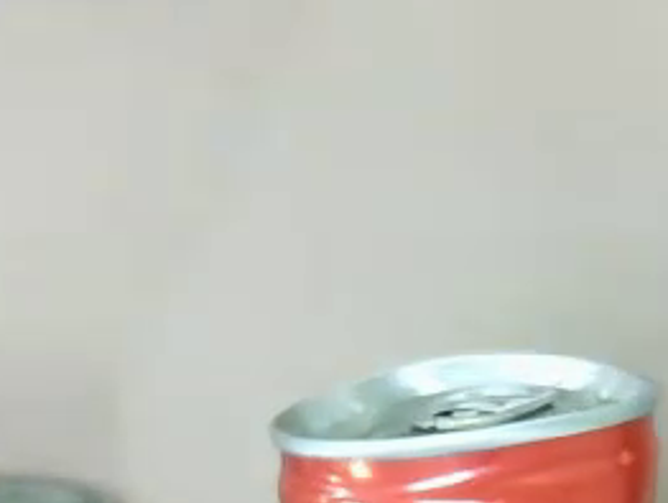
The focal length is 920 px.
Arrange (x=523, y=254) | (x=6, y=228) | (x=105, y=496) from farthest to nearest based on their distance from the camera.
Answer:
1. (x=6, y=228)
2. (x=105, y=496)
3. (x=523, y=254)

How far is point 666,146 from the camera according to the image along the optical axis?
0.381 m

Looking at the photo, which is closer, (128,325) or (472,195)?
(472,195)

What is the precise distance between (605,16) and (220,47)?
0.595ft

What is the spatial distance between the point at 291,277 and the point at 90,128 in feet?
0.446

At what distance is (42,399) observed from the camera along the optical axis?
17.74 inches

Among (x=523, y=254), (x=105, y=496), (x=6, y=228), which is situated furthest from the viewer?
(x=6, y=228)

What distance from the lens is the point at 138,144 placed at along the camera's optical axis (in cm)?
45.3

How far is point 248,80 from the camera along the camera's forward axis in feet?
1.447

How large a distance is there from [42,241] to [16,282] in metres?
0.025

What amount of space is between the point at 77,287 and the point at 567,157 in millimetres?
241

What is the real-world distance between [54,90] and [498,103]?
229 mm

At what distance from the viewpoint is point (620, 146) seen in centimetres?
38.7

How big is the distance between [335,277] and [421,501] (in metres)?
0.309

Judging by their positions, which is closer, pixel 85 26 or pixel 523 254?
pixel 523 254

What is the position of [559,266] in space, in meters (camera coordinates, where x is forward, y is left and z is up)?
(0.387, -0.095, -0.005)

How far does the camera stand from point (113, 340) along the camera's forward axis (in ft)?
1.453

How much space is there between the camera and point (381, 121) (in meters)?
0.419

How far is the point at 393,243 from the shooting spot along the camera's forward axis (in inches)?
16.12

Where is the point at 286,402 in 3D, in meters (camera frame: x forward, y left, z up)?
(0.413, 0.022, -0.067)

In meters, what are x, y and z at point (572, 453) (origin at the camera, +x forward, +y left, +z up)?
(0.107, -0.028, -0.024)

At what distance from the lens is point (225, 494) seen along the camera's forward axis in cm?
41.5
